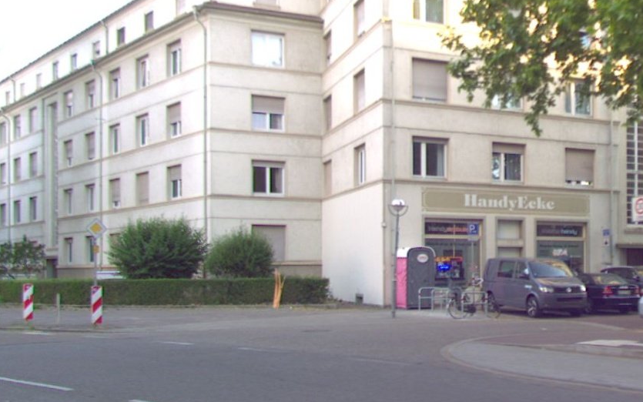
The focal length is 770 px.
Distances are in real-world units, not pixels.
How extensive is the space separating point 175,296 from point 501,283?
12.3 m

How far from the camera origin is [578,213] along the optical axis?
3175 cm

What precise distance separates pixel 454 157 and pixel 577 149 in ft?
19.5

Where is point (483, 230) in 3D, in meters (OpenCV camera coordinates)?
(6.54, 1.15, 30.61)

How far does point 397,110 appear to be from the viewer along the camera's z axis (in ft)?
98.7

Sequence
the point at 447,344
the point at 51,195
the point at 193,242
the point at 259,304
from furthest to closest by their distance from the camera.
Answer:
the point at 51,195 → the point at 193,242 → the point at 259,304 → the point at 447,344

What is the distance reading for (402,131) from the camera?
98.6 feet

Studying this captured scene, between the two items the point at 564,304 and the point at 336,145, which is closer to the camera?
the point at 564,304

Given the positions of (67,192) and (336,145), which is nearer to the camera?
(336,145)

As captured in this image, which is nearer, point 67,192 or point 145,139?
point 145,139

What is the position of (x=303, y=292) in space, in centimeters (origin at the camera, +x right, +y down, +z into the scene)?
(-61, 332, 2917)

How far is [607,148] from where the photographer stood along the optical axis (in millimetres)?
32510

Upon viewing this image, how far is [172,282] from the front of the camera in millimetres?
33421

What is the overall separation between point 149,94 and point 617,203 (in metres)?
24.7

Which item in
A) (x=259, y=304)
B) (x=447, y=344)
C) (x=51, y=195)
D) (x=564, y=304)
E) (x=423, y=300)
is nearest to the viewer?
(x=447, y=344)

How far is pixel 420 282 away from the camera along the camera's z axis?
28.4 m

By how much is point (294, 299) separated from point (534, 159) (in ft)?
37.5

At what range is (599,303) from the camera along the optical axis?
2467cm

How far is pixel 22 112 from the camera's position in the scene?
60.0 metres

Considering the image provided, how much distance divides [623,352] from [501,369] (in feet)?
8.63

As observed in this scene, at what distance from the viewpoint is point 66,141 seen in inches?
2073

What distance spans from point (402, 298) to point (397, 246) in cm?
211

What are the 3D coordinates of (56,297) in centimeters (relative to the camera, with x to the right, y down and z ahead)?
(-1048, 387, 3351)
